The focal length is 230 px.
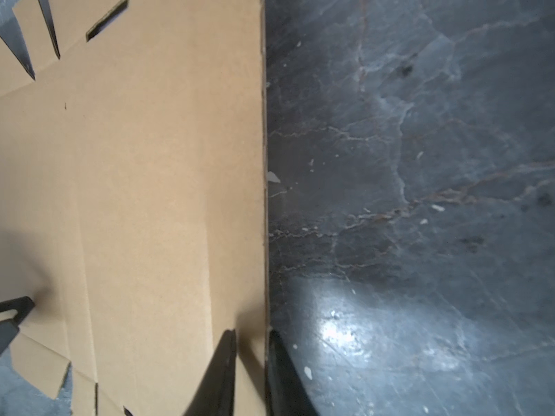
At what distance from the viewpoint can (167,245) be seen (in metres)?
0.12

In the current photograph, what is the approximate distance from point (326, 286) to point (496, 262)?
67 mm

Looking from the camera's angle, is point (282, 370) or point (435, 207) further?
point (435, 207)

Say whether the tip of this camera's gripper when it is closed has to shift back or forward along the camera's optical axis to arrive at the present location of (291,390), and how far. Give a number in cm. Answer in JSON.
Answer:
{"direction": "back", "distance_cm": 3.0}

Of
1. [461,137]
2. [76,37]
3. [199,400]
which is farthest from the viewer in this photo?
[76,37]

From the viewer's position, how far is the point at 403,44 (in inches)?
4.11

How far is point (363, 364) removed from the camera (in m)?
0.12

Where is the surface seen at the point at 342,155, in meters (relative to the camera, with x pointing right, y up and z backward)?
(0.030, 0.023, -0.117)

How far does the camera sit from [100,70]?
0.13 metres

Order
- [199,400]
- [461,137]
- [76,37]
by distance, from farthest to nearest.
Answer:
[76,37] > [461,137] > [199,400]

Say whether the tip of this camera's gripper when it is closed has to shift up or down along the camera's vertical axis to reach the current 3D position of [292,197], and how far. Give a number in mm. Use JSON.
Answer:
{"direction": "up", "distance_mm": 56}

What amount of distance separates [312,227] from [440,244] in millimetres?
54

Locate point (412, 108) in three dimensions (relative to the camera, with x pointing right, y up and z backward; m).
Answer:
(0.056, 0.039, -0.106)

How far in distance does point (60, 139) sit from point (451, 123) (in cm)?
24.0

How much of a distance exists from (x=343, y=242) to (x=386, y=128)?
0.05 metres

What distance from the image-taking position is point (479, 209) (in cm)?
10.3

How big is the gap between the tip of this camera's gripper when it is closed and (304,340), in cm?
5.2

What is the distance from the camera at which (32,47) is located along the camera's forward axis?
0.534 ft

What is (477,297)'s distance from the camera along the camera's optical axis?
0.11 m

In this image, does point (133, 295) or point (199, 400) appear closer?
point (199, 400)

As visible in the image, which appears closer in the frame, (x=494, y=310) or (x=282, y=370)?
(x=282, y=370)

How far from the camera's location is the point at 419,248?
0.11m

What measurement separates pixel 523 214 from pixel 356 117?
0.07 m

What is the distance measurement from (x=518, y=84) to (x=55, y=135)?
0.27 metres

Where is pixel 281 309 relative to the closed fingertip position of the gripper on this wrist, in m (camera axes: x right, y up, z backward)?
(0.014, -0.004, -0.043)

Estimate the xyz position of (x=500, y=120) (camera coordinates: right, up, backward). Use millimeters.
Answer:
(82, 31, -98)

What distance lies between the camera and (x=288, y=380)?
6.7 cm
